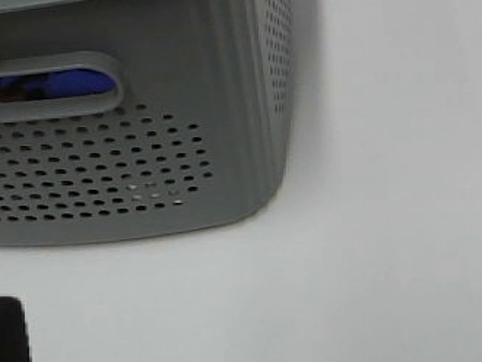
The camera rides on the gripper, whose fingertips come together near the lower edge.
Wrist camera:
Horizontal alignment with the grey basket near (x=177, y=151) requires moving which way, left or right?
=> Left.
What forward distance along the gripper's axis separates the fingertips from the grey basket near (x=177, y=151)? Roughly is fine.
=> 25 centimeters.
